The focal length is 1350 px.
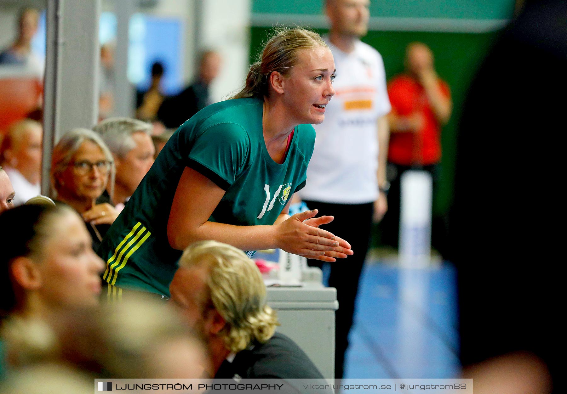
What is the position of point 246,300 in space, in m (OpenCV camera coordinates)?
(-0.10, 0.29, 3.79)

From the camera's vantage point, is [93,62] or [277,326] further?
[93,62]

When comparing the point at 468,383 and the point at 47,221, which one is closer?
the point at 468,383

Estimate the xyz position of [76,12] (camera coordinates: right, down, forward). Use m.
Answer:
(-1.06, -0.95, 6.91)

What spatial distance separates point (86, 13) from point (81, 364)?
17.2 feet

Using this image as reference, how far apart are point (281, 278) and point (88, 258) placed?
2.43 meters

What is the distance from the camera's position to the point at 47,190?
268 inches

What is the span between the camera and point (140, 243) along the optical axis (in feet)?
14.5

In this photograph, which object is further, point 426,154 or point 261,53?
point 426,154

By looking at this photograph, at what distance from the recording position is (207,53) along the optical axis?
51.0 feet

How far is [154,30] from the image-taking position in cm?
2122

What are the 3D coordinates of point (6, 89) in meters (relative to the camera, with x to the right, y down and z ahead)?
(-2.42, -0.94, 11.77)

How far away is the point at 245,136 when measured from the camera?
4219mm

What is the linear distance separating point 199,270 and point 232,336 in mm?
207

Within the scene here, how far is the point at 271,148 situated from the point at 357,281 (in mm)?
3046

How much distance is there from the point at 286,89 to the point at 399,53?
44.9 ft

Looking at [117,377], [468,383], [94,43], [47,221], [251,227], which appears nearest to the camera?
[468,383]

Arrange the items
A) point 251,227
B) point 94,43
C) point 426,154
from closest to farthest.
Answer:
point 251,227 → point 94,43 → point 426,154

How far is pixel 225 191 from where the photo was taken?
4.25 metres

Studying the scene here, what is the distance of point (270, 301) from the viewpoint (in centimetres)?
537

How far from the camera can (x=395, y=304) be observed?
12414mm

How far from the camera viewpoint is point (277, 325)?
13.3 feet

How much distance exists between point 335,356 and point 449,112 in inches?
399
